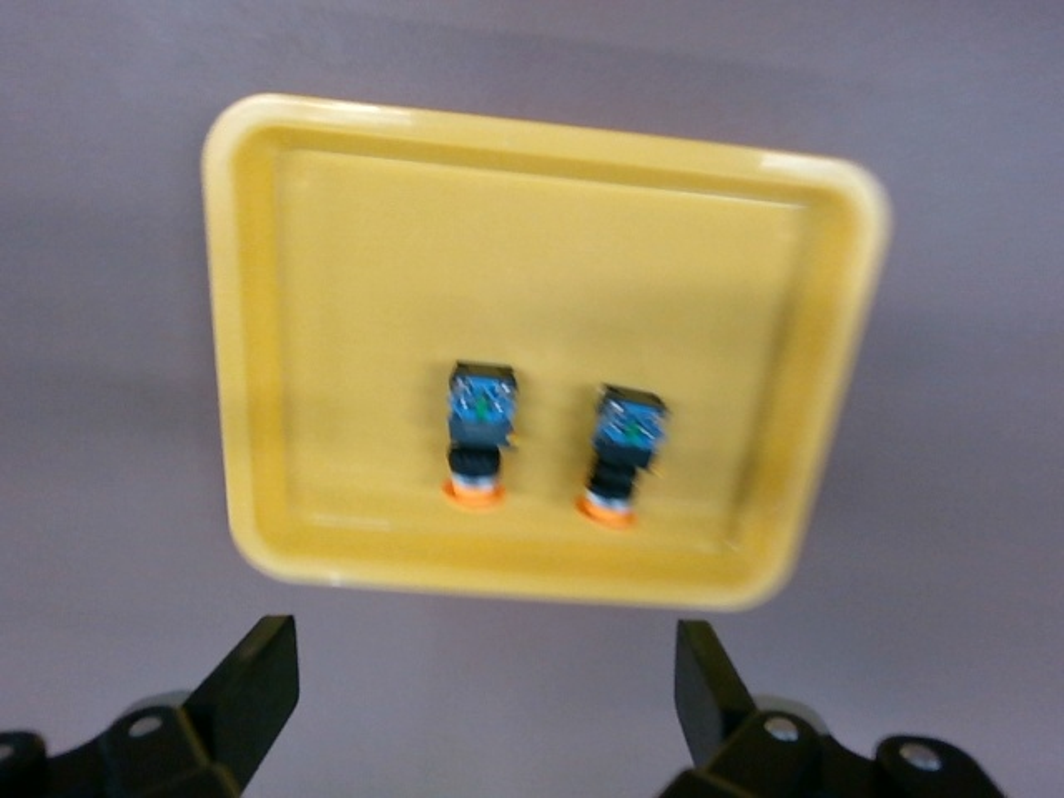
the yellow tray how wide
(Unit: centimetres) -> In reality, the yellow tray is 33.6cm wide.
